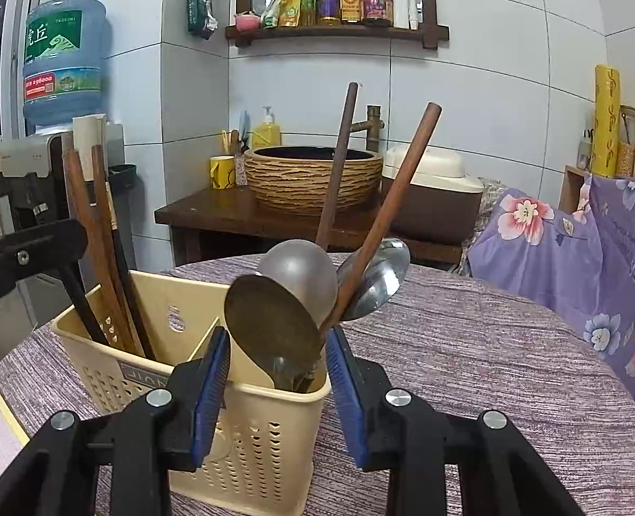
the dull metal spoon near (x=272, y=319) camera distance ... 0.130m
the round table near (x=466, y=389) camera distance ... 0.304m
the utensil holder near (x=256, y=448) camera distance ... 0.135m
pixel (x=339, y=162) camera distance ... 0.154m
